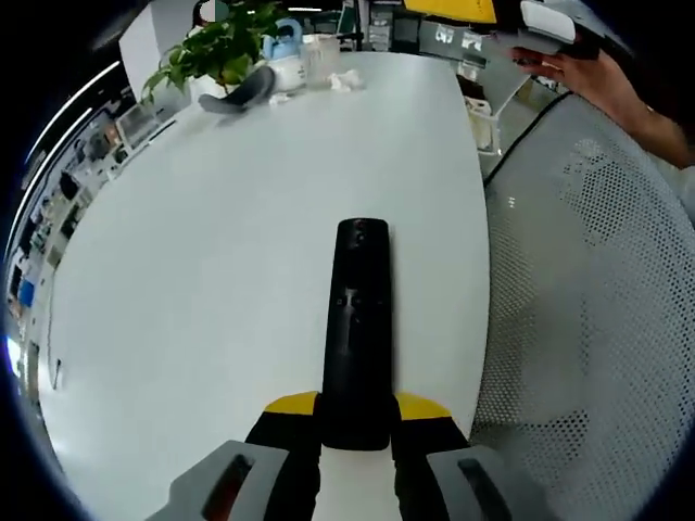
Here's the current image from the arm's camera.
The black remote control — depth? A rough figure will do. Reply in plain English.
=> Close to 4 inches.
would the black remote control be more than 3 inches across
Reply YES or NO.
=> NO
